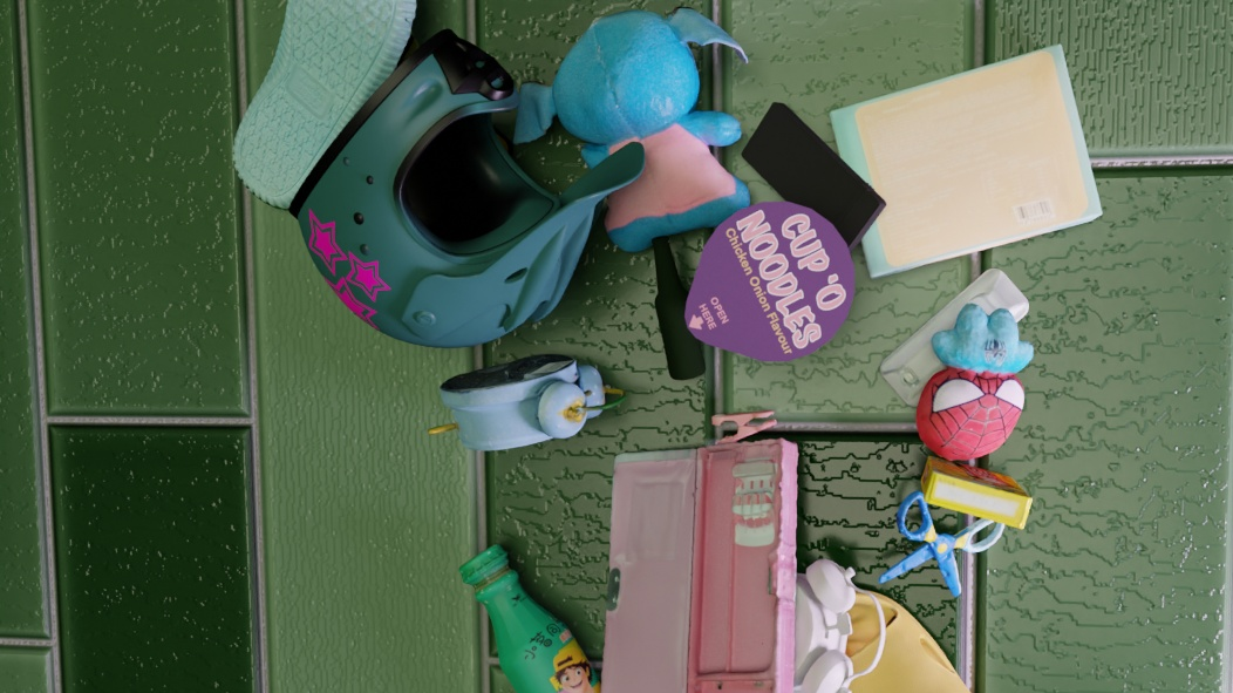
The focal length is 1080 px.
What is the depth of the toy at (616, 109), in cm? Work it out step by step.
Endpoints: (632, 10), (632, 252)
Real span ≈ 20.4 cm
Span in pixels = 252 - 10 = 242 px
Distance = focal length * real span / span in pixels = 1080 * 20.4 / 242 = 91.0 cm
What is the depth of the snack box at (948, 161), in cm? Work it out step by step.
Endpoints: (840, 156), (1074, 94)
Real span ≈ 20.0 cm
Span in pixels = sqrt((1074 - 840)^2 + (156 - 94)^2) = 242 px
Distance = focal length * real span / span in pixels = 1080 * 20.0 / 242 = 89.3 cm
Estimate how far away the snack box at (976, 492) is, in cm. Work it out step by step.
Endpoints: (922, 476), (1031, 507)
Real span ≈ 9.0 cm
Span in pixels = sqrt((1031 - 922)^2 + (507 - 476)^2) = 113 px
Distance = focal length * real span / span in pixels = 1080 * 9.0 / 113 = 86.0 cm
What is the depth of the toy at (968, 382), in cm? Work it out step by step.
Endpoints: (995, 309), (960, 461)
Real span ≈ 12.9 cm
Span in pixels = sqrt((995 - 960)^2 + (461 - 309)^2) = 156 px
Distance = focal length * real span / span in pixels = 1080 * 12.9 / 156 = 89.3 cm
